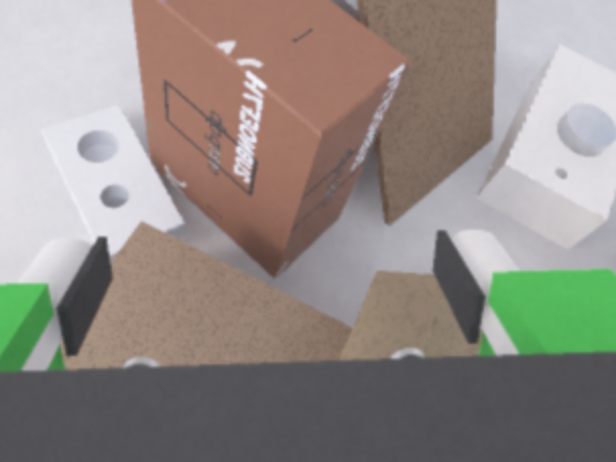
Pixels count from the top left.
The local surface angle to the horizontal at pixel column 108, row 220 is 0 degrees.
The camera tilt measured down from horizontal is 61 degrees.
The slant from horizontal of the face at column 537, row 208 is 90 degrees.
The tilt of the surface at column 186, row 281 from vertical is 90 degrees.
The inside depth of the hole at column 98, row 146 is 1 centimetre.
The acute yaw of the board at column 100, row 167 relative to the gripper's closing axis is 61 degrees.
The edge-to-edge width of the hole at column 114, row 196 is 1 centimetre.
